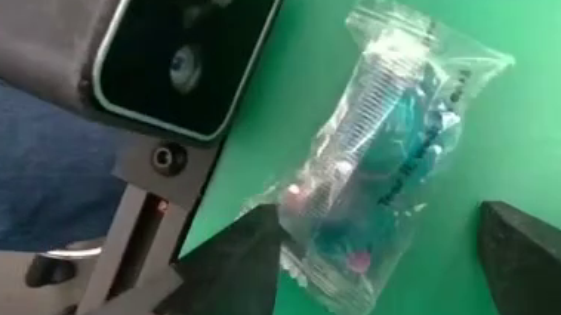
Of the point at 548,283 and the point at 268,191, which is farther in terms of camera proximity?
the point at 268,191

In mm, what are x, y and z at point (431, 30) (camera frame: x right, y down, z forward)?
(32, -27, 99)

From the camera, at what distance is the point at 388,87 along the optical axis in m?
0.095

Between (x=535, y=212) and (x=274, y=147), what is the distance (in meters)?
0.057

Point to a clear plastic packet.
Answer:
(379, 153)

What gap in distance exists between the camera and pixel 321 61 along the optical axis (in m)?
0.107

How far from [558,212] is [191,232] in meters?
0.079

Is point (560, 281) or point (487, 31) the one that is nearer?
point (560, 281)

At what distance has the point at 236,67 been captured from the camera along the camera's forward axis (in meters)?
0.096

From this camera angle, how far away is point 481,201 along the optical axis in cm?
9.6

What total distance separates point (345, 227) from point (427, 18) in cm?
4.8

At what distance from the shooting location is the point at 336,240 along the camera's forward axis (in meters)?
0.100

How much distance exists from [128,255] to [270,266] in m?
0.041

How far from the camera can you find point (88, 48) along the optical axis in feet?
0.212

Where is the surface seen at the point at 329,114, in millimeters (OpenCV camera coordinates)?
(11, -9, 105)

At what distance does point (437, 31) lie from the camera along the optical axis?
0.325ft

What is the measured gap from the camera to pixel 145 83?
0.076 meters
